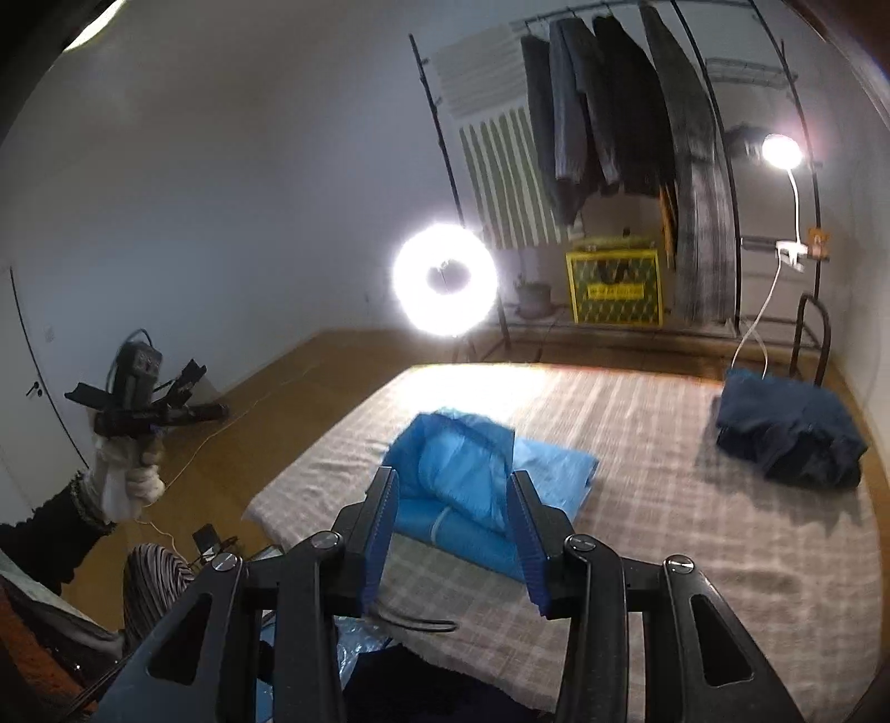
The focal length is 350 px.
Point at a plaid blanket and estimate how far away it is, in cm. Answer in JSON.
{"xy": [650, 437], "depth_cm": 51.8}
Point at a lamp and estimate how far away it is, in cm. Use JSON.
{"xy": [446, 310], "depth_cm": 100.5}
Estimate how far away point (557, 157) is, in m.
0.754
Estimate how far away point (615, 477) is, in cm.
47.0
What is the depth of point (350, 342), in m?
2.454
